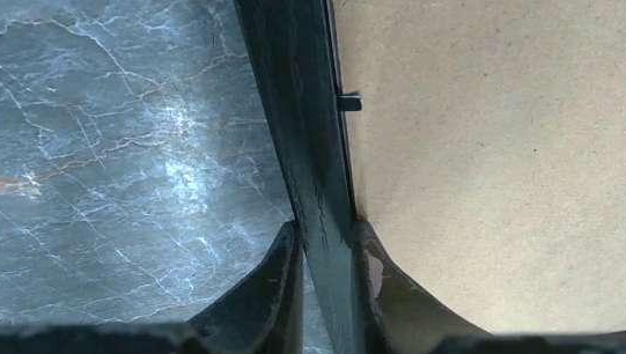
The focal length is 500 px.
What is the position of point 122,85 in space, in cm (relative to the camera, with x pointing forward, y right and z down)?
(11.2, -4.2, -2.0)

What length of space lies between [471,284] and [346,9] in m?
0.131

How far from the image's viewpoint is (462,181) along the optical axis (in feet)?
0.470

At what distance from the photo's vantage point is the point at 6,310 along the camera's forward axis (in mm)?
183

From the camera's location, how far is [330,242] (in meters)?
0.149

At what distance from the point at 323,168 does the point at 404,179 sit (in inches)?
1.12

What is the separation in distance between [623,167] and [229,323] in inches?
5.10

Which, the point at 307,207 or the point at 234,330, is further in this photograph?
the point at 307,207

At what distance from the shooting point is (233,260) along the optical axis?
6.82 inches

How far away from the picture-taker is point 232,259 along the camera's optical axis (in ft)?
0.569

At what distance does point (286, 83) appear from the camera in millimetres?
104

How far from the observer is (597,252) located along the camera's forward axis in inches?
7.23

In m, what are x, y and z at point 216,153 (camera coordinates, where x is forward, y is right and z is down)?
(0.131, -0.025, -0.006)

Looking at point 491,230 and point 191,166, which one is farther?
point 491,230

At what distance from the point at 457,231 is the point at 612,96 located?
6.2cm

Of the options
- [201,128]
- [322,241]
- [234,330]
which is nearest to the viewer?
[234,330]

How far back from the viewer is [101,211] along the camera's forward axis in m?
0.145

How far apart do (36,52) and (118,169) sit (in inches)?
1.48

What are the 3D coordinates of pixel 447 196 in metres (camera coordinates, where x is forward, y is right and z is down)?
(0.148, 0.040, 0.006)

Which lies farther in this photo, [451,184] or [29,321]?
[29,321]

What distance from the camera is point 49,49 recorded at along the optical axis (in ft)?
0.338

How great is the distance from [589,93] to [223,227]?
11.0cm

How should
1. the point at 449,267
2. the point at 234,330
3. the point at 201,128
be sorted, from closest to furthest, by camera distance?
the point at 234,330, the point at 201,128, the point at 449,267
